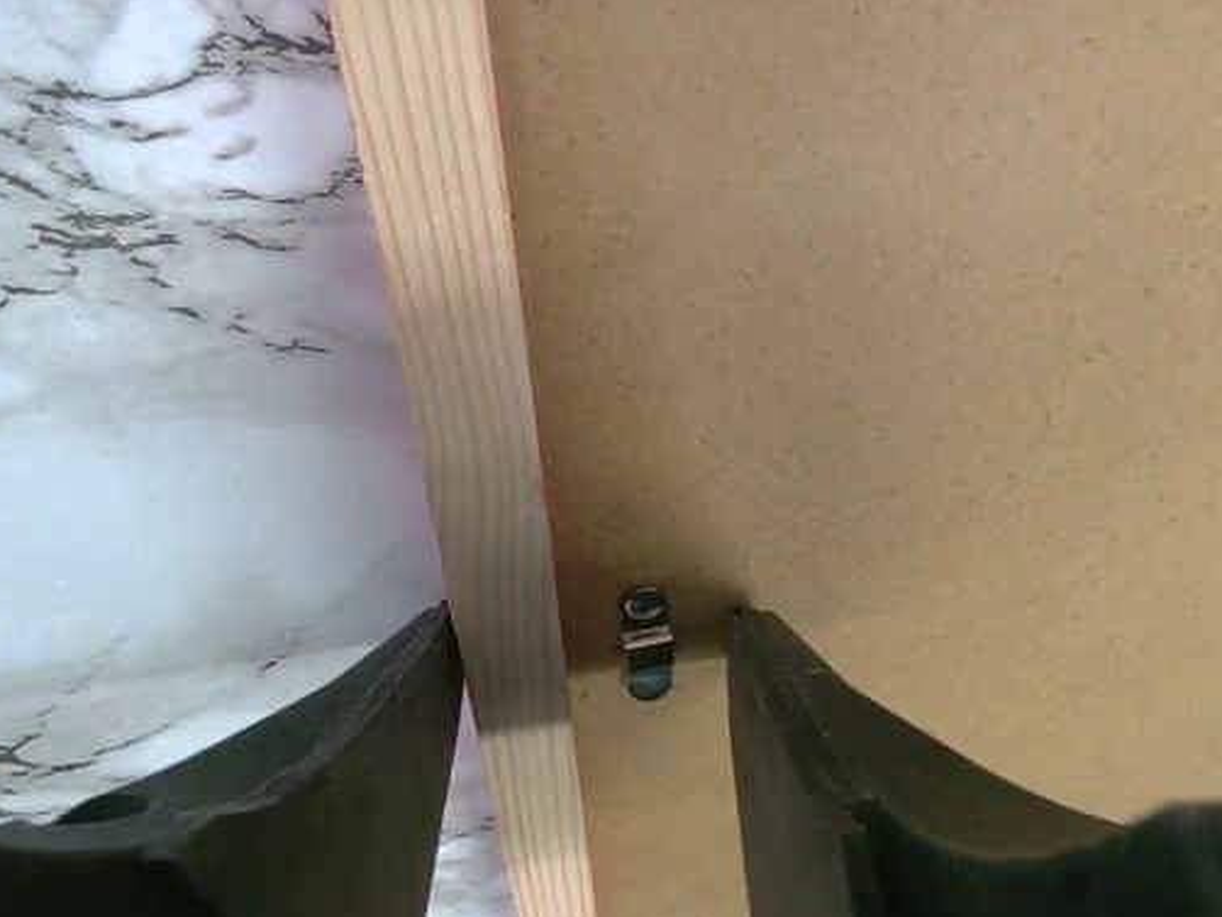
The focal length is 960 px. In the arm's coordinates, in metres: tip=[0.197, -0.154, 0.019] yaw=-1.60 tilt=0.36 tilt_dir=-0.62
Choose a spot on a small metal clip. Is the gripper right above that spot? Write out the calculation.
Small metal clip: at (645, 610)
Going straight down, the gripper lands at: (598, 619)
Offset right in the picture ~ 0.008 m
Offset up in the picture ~ 0.001 m
Picture right, in the arm's axes = (cos(yaw), sin(yaw)) = (cos(-1.60), sin(-1.60)) = (-0.029, -1.000)
Picture up, in the arm's axes = (-sin(yaw), cos(yaw)) = (1.000, -0.029)
Move = offset right * picture right + offset up * picture up = 0.008 * (-0.029, -1.000) + 0.001 * (1.000, -0.029) = (0.001, -0.008) m
Goal = tip + move = (0.197, -0.154) + (0.001, -0.008) = (0.198, -0.162) m
Distance to move = sqrt(0.001**2 + (-0.008)**2) = 0.008 m
Lined up (within 0.02 m)? 0.008 < 0.02, so yes
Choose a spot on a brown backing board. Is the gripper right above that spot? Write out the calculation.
Brown backing board: at (964, 257)
Going straight down, the gripper lands at: (598, 619)
Offset right in the picture ~ 0.052 m
Offset up in the picture ~ 0.056 m
Picture right, in the arm's axes = (cos(yaw), sin(yaw)) = (cos(-1.60), sin(-1.60)) = (-0.029, -1.000)
Picture up, in the arm's axes = (-sin(yaw), cos(yaw)) = (1.000, -0.029)
Move = offset right * picture right + offset up * picture up = 0.052 * (-0.029, -1.000) + 0.056 * (1.000, -0.029) = (0.054, -0.054) m
Goal = tip + move = (0.197, -0.154) + (0.054, -0.054) = (0.251, -0.208) m
Distance to move = sqrt(0.054**2 + (-0.054)**2) = 0.076 m
Lined up (within 0.02 m)? 0.076 >= 0.02, so no
